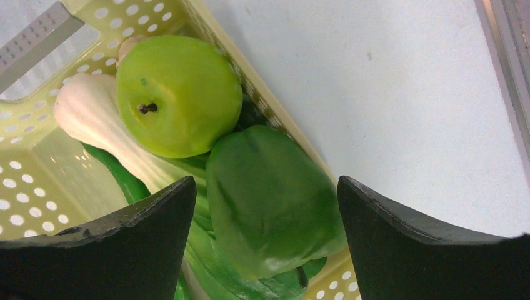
Distance of the green pepper at pixel x=277, y=221 from the gripper fingertips? Measure in inches. Reply in plain English.
Answer:
The straight-line distance between the gripper tips and the green pepper at pixel x=277, y=221 is 1.0 inches.
how far sideways is the pale yellow perforated basket at pixel x=54, y=177 from the tool tip
Measure in inches. Reply in plain English.
Answer:
Compared with the fingertips, the pale yellow perforated basket at pixel x=54, y=177 sits off to the side by 7.4 inches left.
sideways move needed to align with the green apple at pixel x=179, y=92? Measure in inches. Reply in plain English.
Answer:
The lateral shift required before the jaws line up with the green apple at pixel x=179, y=92 is 1.9 inches left.
How much reach is still needed along the approach axis to get level with the pale yellow perforated basket at pixel x=54, y=177? Measure in inches. Reply in plain English.
Answer:
The fingertips would draw level with the pale yellow perforated basket at pixel x=54, y=177 after a forward move of 1.9 inches.
